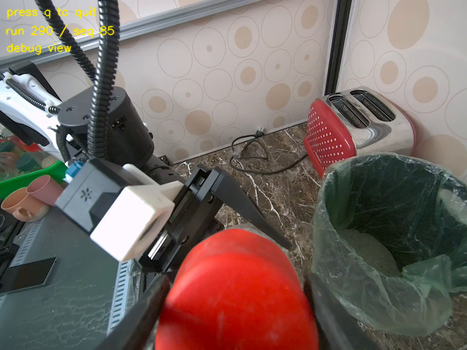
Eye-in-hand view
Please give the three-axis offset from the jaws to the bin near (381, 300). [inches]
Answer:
Right 5.9 inches / down 4.4 inches / forward 2.6 inches.
